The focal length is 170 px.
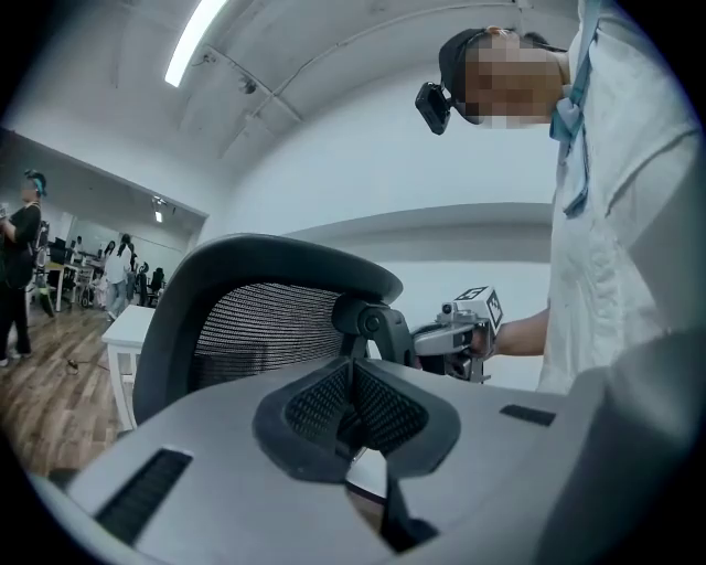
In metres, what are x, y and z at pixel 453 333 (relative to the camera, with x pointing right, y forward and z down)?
(0.127, 0.185, 0.066)

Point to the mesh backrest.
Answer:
(259, 319)

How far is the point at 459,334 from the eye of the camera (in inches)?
7.37

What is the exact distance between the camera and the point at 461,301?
23.3 cm

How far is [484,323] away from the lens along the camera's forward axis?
0.630ft

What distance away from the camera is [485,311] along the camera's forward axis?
19.6cm

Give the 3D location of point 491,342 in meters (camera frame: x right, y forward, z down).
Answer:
(0.197, 0.188, 0.087)

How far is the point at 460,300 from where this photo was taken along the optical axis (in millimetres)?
237

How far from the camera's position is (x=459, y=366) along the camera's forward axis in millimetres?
198

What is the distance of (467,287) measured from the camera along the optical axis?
725 mm

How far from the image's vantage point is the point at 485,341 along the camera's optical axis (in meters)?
0.187

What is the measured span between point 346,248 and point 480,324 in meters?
0.968
